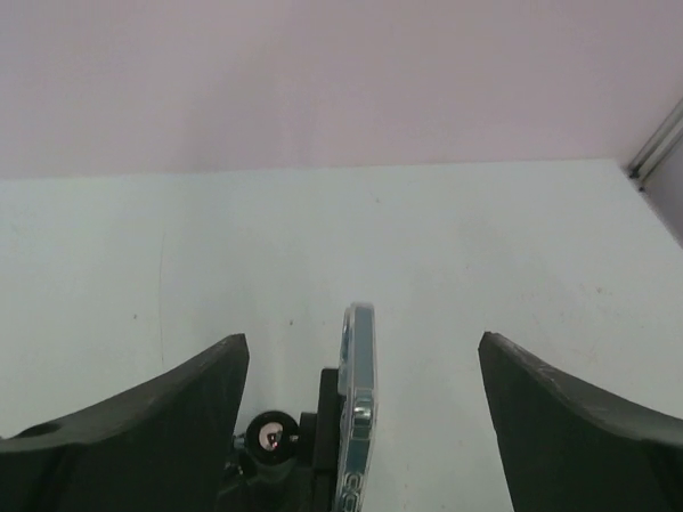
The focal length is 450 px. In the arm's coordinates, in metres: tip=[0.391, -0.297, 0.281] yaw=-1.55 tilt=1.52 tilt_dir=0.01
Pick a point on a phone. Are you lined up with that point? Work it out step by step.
Phone: pixel (358, 362)
Where the gripper would land if it went straight down: (353, 363)
Error right in the picture ≈ 0.002 m
Error up in the picture ≈ 0.001 m
Picture right, in the arm's axes = (cos(yaw), sin(yaw)) = (cos(-1.55), sin(-1.55)) = (0.021, -1.000)
Picture up, in the arm's axes = (-sin(yaw), cos(yaw)) = (1.000, 0.021)
Move = error right × picture right + error up × picture up = 0.002 × (0.021, -1.000) + 0.001 × (1.000, 0.021) = (0.001, -0.002) m
Target = tip + move = (0.391, -0.297) + (0.001, -0.002) = (0.392, -0.299) m
Length of the move = √(0.001² + (-0.002)²) = 0.002 m
Lined up (within 0.02 m)? 0.002 < 0.02, so yes
